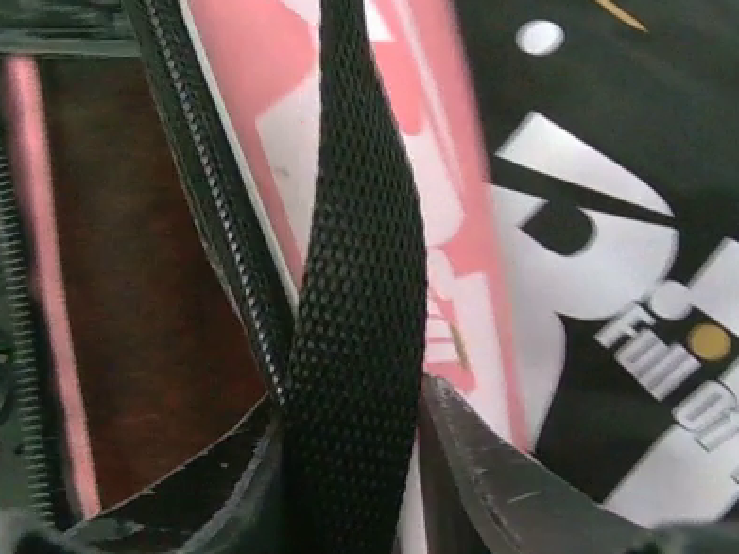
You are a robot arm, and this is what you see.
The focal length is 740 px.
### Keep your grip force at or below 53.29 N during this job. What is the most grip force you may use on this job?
53.29 N

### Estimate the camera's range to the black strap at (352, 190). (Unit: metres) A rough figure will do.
The black strap at (352, 190) appears at a camera distance of 0.11 m.

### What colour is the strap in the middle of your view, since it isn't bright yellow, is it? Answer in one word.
Black

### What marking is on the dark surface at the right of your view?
Large white lettering

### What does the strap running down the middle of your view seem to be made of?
Woven fabric webbing

